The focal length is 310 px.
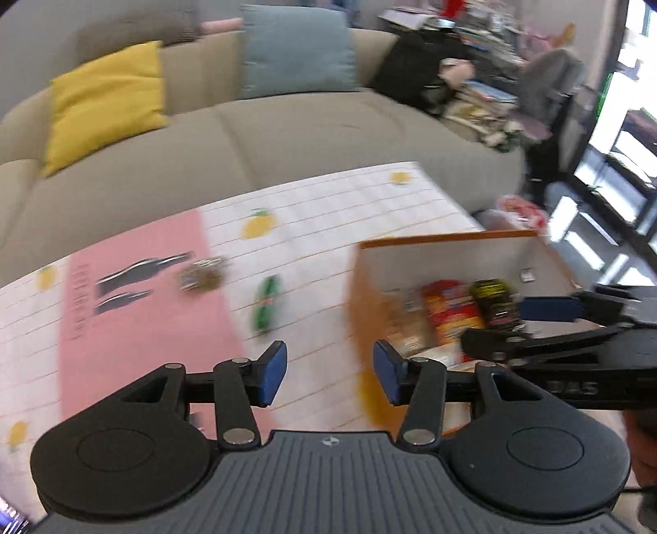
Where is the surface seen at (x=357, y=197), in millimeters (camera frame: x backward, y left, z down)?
(-557, -51, -144)

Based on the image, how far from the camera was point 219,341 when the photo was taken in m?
0.346

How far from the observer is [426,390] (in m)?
0.080

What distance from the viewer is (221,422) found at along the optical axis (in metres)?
0.065

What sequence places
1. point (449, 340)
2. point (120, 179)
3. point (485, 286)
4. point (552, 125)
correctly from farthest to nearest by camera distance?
point (552, 125)
point (120, 179)
point (485, 286)
point (449, 340)

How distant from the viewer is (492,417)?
0.061 metres

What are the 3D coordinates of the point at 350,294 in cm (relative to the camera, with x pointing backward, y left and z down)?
(-34.9, -2.2, 2.3)

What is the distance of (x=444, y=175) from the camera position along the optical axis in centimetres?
79.6

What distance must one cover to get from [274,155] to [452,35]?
992mm

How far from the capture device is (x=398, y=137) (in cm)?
74.6

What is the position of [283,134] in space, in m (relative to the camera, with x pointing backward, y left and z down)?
(-0.713, 0.120, -0.355)

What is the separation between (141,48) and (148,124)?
13.52 inches

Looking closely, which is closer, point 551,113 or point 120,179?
point 120,179

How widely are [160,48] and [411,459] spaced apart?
1268 millimetres

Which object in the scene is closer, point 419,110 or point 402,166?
point 402,166

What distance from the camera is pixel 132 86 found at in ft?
2.169

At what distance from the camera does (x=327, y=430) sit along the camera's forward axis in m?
0.288

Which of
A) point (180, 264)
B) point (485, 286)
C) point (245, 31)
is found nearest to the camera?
point (485, 286)

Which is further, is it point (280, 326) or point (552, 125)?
point (552, 125)

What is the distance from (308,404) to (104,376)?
26.2 cm

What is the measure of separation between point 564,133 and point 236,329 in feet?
4.508

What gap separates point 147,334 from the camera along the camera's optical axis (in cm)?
33.9

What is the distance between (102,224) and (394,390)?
62.0 cm
